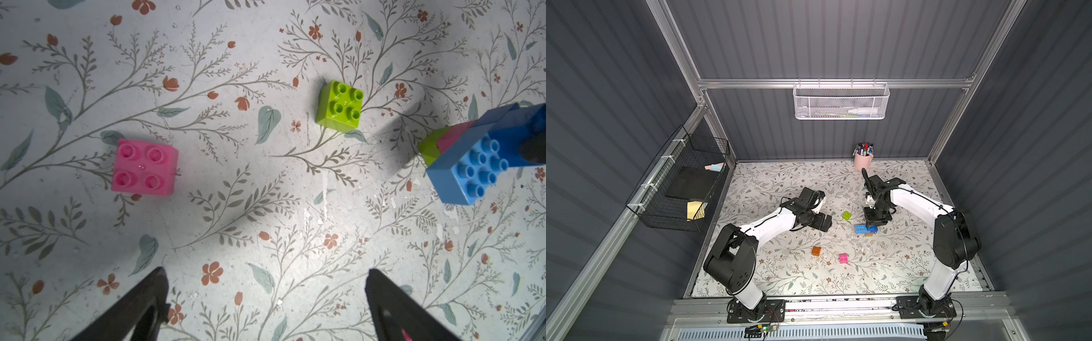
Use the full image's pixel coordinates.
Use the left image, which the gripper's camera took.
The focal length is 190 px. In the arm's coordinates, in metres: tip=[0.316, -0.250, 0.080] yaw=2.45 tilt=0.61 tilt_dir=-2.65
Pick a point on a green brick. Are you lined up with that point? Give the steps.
Green brick: pixel (340, 105)
Spot straight below the gripper: (253, 243)
Offset right in the image ≈ 0.068 m
Offset up in the image ≈ 0.106 m
Image right, in the arm's axes = (cos(yaw), sin(yaw)) = (cos(2.45), sin(2.45)) = (-0.770, 0.638)
Image up, in the arm's axes = (-sin(yaw), cos(yaw)) = (-0.638, -0.770)
Move = offset right × image right + offset up × image up = 0.068 × (-0.770, 0.638) + 0.106 × (-0.638, -0.770) = (-0.120, -0.038) m
Goal = tip + move = (0.316, -0.250) + (-0.120, -0.038) = (0.196, -0.288) m
Length of the move = √((-0.120)² + (-0.038)²) = 0.126 m
Lined up (within 0.02 m)? 0.126 ≥ 0.02, so no
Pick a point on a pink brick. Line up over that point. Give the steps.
Pink brick: pixel (144, 167)
Spot straight below the gripper: (253, 243)
Offset right in the image ≈ -0.074 m
Offset up in the image ≈ 0.056 m
Image right, in the arm's axes = (cos(yaw), sin(yaw)) = (cos(2.45), sin(2.45)) = (-0.770, 0.638)
Image up, in the arm's axes = (-sin(yaw), cos(yaw)) = (-0.638, -0.770)
Move = offset right × image right + offset up × image up = -0.074 × (-0.770, 0.638) + 0.056 × (-0.638, -0.770) = (0.021, -0.090) m
Goal = tip + move = (0.316, -0.250) + (0.021, -0.090) = (0.337, -0.340) m
Length of the move = √(0.021² + (-0.090)²) = 0.092 m
Lined up to begin with (within 0.02 m)? 0.092 ≥ 0.02, so no
